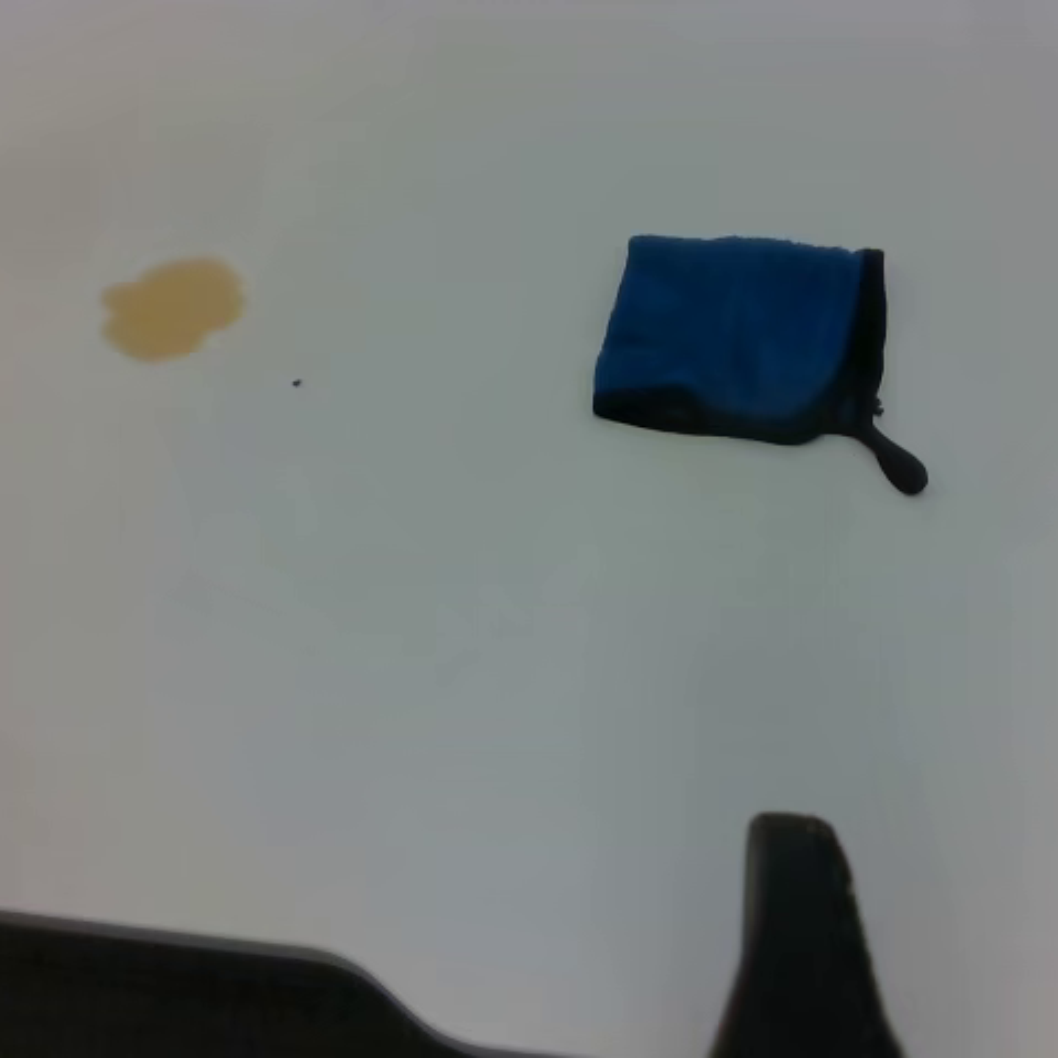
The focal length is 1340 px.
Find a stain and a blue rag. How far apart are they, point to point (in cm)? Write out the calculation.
Stain: at (164, 314), depth ≈ 62.0 cm
Blue rag: at (750, 340), depth ≈ 59.5 cm
Difference across the image ≈ 26.7 cm
Depth difference = 62.0 - 59.5 = 2.5 cm
Distance = sqrt(difference across the image^2 + depth difference^2) = sqrt(26.7^2 + 2.5^2) = 26.8 cm
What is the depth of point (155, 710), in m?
0.515
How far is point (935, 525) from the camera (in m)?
0.557
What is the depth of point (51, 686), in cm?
52.1
